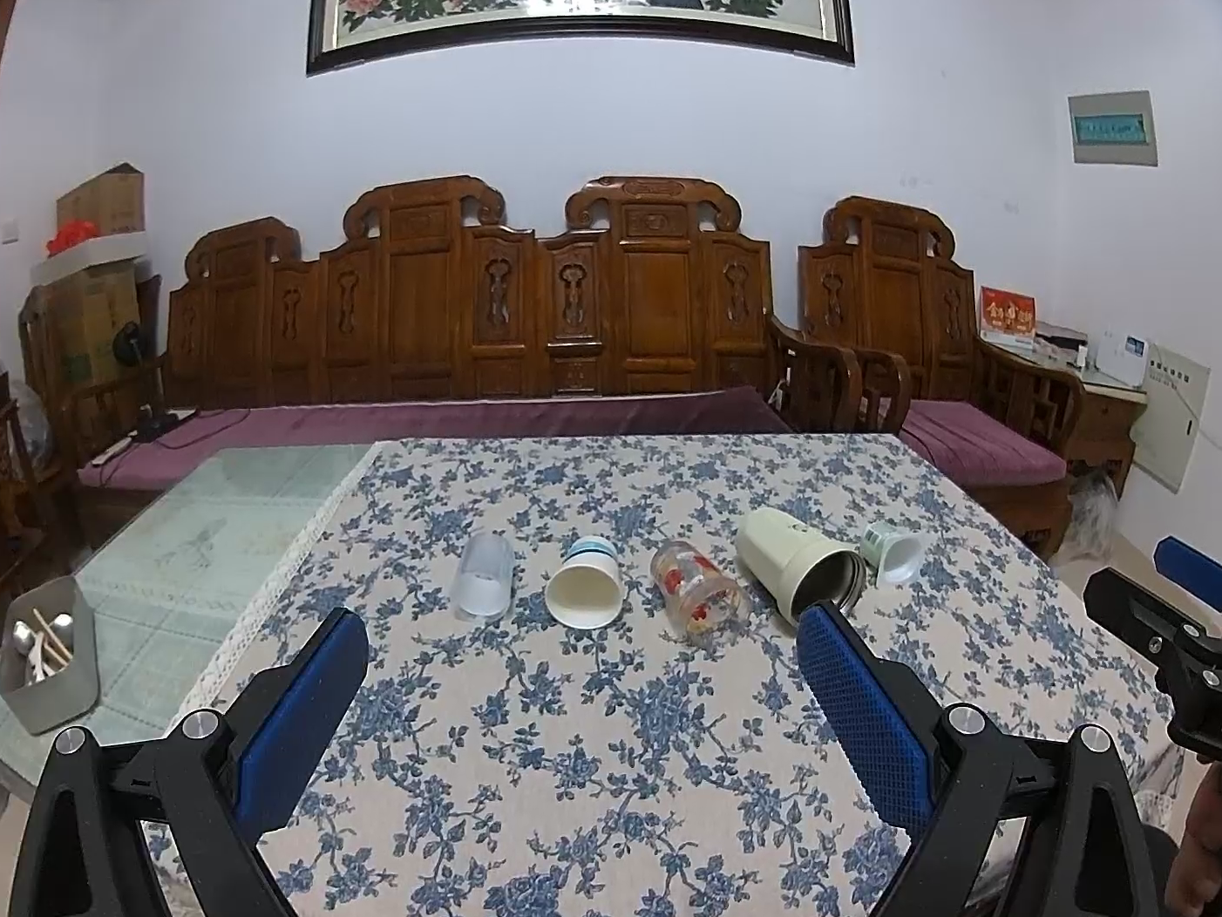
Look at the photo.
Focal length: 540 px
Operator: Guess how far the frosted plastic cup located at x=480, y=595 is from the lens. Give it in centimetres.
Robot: approx. 50 cm
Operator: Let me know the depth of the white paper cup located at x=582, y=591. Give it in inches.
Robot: approx. 19 in
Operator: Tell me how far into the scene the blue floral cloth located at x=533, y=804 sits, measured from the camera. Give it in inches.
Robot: approx. 12 in
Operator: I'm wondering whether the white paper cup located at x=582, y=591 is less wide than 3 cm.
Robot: nope
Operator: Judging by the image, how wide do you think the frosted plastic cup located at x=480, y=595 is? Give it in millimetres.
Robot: approx. 54 mm
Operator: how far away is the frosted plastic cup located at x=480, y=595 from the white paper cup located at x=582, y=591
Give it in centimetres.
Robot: approx. 10 cm
